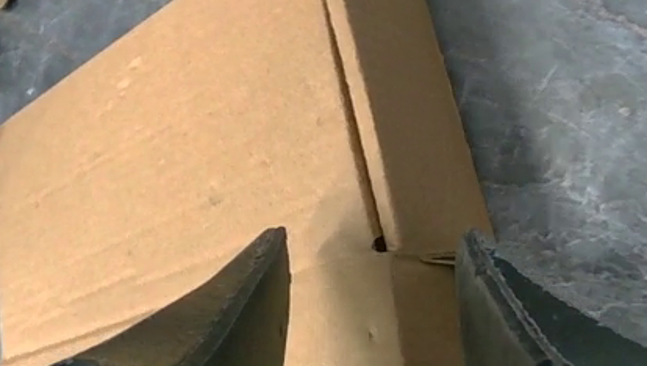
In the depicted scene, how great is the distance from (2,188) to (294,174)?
148 millimetres

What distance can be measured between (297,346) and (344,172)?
43 millimetres

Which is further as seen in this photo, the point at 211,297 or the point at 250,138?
the point at 250,138

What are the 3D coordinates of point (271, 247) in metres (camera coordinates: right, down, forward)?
(-0.010, 0.012, 0.130)

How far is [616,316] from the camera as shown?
0.564 feet

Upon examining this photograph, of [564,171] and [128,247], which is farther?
[128,247]

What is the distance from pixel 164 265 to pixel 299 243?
52mm

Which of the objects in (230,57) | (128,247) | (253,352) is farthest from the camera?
(128,247)

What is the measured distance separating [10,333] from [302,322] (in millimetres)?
139

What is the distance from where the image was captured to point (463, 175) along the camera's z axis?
188mm

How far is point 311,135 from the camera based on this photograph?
168 millimetres

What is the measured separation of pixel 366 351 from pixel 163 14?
4.78 inches

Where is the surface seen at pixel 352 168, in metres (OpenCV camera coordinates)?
(0.007, -0.004, 0.159)

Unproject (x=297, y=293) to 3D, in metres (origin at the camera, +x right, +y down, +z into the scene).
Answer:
(-0.006, 0.027, 0.166)

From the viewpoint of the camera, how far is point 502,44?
0.193m

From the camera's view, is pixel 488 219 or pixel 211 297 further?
pixel 488 219

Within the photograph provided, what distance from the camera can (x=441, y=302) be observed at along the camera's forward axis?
6.32 inches

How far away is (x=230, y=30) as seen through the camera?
7.49 inches

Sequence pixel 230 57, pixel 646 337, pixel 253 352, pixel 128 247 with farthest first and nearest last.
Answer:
pixel 128 247 > pixel 230 57 > pixel 646 337 > pixel 253 352

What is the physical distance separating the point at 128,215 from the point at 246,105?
0.189 feet

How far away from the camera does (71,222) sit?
0.765 feet

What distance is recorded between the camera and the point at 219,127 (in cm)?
19.0

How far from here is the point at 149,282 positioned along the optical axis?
0.204 m
